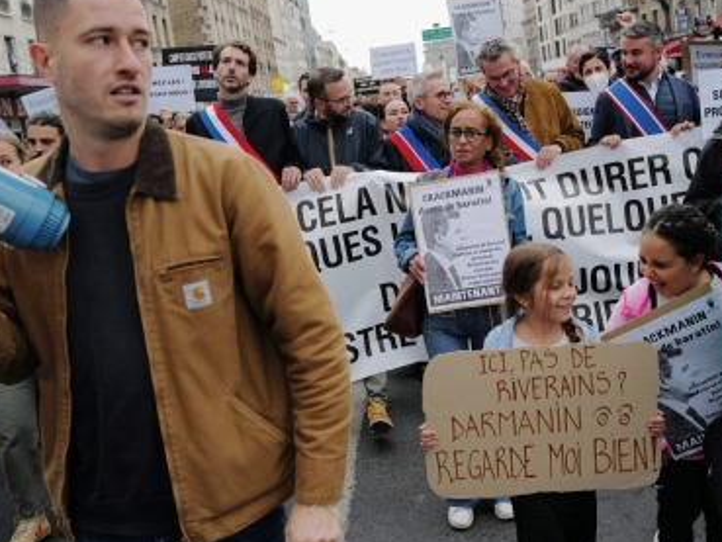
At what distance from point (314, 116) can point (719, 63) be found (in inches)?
172

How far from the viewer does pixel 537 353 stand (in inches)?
104

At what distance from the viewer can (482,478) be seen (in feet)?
8.77

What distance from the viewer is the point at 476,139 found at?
400 cm

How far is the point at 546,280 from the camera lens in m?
2.82

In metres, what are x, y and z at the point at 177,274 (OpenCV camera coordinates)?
(-0.37, 0.01, 1.64)

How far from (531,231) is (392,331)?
4.09ft

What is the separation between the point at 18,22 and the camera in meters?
34.1

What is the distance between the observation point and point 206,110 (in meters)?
5.56

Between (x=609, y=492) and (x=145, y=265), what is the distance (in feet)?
9.66

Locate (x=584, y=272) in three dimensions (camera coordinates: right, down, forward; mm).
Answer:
(1410, 12, 4970)

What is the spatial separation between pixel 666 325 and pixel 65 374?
185 centimetres

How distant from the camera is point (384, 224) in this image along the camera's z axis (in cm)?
522

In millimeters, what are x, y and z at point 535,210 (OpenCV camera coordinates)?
(1106, -385, 5010)

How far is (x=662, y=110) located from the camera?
5325 mm

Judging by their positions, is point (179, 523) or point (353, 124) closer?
point (179, 523)

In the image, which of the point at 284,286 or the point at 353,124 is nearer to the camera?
the point at 284,286

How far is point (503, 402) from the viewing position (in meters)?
2.67

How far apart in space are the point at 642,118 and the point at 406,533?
321 centimetres

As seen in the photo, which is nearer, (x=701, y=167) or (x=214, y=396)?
(x=214, y=396)

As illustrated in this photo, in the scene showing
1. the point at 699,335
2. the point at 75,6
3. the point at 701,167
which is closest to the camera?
the point at 75,6

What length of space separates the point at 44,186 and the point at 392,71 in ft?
52.2

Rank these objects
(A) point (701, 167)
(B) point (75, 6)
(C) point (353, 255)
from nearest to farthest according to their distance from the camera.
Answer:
1. (B) point (75, 6)
2. (A) point (701, 167)
3. (C) point (353, 255)
